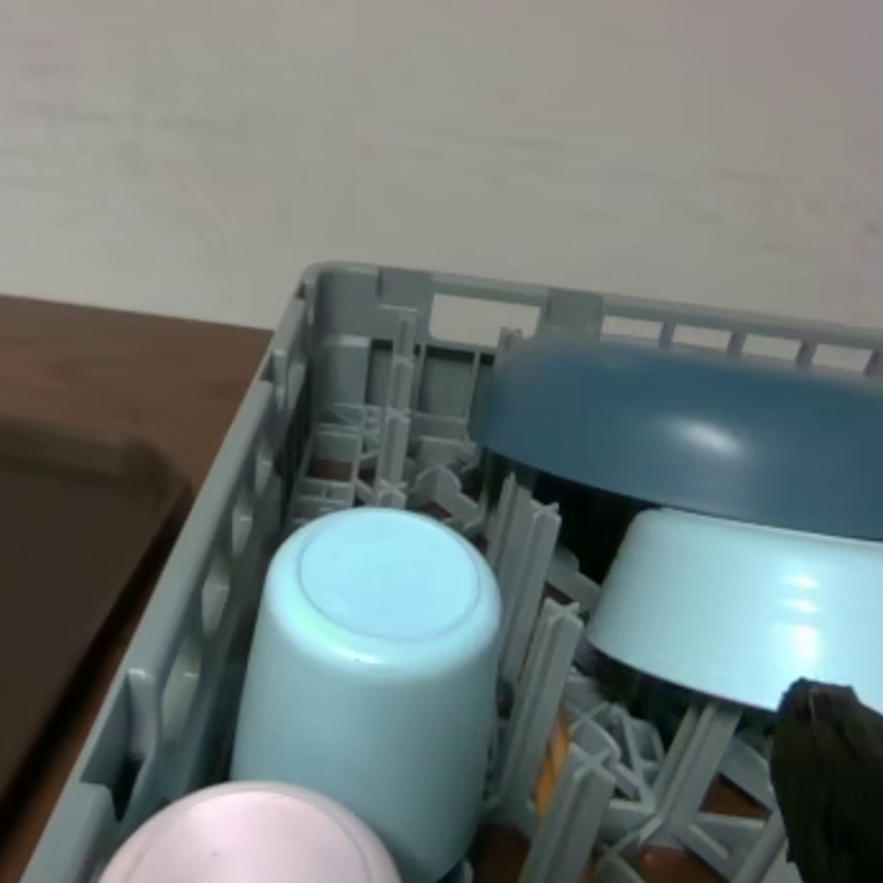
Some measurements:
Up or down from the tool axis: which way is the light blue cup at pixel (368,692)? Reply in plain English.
In the gripper's frame, the vertical direction toward the light blue cup at pixel (368,692) is down.
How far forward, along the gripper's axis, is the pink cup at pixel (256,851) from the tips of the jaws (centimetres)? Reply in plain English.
Projected onto the approach axis, the distance from the fingertips to the pink cup at pixel (256,851) comes to 2.9 centimetres.
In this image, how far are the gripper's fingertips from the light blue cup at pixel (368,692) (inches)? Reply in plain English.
From the end effector fingertips to the light blue cup at pixel (368,692) it is 3.3 inches.
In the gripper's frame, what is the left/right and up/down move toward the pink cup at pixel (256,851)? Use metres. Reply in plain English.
The sideways and vertical offset from the gripper's axis to the pink cup at pixel (256,851) is 0.016 metres to the left and 0.050 metres down.
